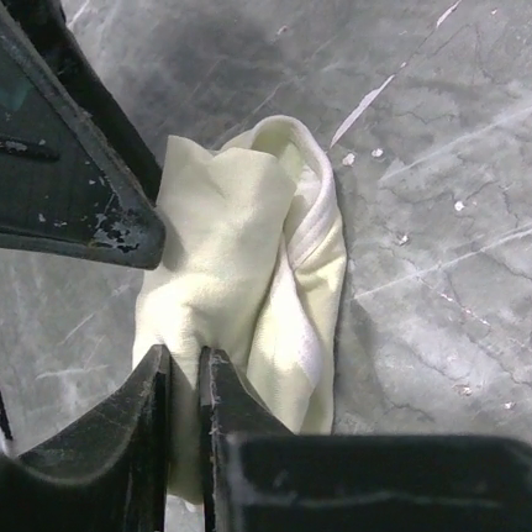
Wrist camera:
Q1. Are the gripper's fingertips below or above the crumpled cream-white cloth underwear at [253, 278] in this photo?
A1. The gripper's fingertips appear below the crumpled cream-white cloth underwear at [253, 278] in the photo.

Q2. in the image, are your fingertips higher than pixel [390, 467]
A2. Yes.

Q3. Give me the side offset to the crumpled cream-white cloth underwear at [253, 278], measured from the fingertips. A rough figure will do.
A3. Looks like 16 mm right.

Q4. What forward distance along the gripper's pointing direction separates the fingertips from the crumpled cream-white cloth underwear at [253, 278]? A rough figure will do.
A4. That'd be 15 mm.

